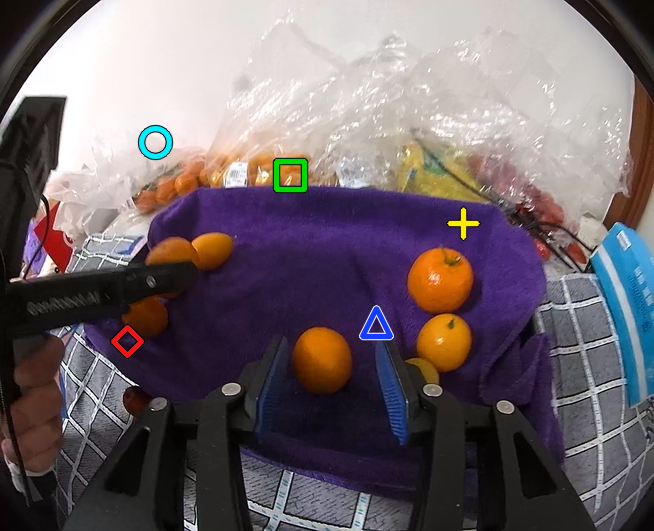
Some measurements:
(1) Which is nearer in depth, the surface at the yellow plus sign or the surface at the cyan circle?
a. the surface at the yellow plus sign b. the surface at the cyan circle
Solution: a
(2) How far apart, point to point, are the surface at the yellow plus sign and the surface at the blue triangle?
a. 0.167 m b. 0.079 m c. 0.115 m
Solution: c
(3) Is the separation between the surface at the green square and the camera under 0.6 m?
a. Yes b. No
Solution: a
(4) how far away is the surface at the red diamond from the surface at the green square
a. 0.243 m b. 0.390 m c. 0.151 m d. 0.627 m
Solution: a
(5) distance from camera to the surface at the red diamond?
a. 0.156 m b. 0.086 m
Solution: a
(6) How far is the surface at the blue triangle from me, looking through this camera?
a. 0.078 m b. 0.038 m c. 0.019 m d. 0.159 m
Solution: d
